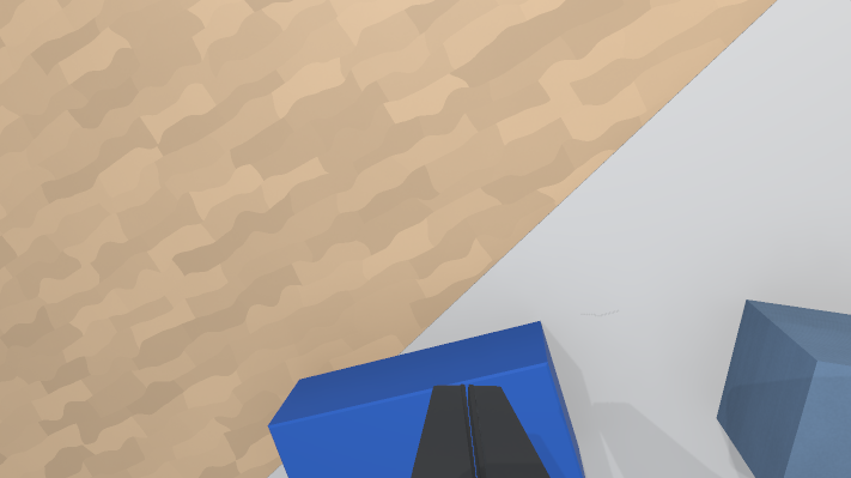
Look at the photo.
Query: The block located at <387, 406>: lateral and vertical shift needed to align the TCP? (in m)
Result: 0.019m left; 0.056m down
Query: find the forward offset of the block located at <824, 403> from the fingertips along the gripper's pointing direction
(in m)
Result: 0.037m
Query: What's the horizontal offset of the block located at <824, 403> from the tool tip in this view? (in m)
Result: 0.102m right
